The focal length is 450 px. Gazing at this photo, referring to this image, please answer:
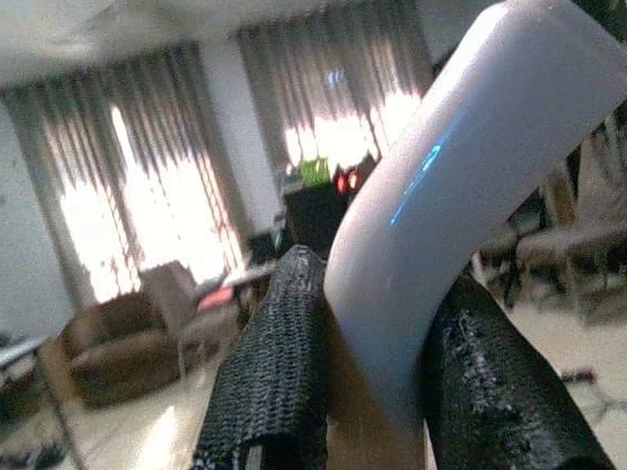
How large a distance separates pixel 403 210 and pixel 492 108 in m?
0.021

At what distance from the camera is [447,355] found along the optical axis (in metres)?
0.066

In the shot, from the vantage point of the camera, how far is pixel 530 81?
68 mm

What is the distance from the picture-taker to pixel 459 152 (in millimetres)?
69

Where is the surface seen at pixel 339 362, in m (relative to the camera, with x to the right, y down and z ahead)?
(0.005, 0.022, 0.076)

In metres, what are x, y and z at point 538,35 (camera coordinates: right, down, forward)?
(0.035, -0.031, 0.067)

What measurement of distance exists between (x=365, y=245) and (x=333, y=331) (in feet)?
0.051

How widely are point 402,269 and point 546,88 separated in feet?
0.118

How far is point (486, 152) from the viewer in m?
0.069

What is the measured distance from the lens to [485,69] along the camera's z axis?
69 millimetres

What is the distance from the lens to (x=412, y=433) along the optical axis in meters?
0.078

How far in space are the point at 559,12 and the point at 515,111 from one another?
1.7cm

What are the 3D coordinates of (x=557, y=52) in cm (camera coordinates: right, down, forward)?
(3.8, -2.8, 6.7)

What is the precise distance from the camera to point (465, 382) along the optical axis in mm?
60

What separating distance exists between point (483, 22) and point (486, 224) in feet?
0.114

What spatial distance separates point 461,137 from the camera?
6.9 centimetres

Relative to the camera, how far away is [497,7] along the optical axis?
0.073m
